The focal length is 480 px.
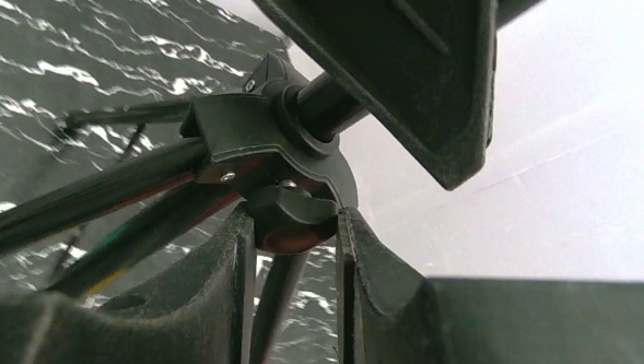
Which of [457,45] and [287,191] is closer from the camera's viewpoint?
[457,45]

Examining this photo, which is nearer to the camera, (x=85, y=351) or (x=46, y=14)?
(x=85, y=351)

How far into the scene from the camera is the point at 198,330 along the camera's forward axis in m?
0.067

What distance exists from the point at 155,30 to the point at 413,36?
1.676 ft

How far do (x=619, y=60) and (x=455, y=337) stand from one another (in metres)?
0.582

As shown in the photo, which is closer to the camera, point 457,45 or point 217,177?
point 457,45

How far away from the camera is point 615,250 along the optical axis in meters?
0.486

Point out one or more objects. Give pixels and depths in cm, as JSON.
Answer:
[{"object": "tripod hub", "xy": [268, 137], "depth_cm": 13.6}, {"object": "clamp knob", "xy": [294, 219], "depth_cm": 12.9}]

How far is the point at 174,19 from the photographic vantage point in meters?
0.587

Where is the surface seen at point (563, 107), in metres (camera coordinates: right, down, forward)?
(0.274, -0.085, 0.531)

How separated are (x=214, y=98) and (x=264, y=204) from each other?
0.033 metres

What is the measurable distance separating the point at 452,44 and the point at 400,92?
0.017 meters

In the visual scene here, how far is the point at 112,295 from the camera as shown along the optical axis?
1.230ft

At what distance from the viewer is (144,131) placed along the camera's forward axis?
0.471 m

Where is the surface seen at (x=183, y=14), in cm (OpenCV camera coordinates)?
(-18.0, -21.7, 60.3)

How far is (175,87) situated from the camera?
53.2 cm

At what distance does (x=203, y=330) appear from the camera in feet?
0.228

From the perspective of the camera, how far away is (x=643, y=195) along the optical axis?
1.568 feet
